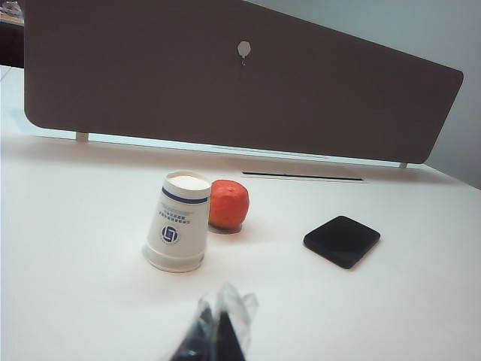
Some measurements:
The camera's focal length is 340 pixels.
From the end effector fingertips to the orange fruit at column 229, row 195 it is 38 centimetres.
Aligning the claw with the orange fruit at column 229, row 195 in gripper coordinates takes 2 centimetres to the left and 17 centimetres down.
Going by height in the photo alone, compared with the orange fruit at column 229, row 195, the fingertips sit lower.
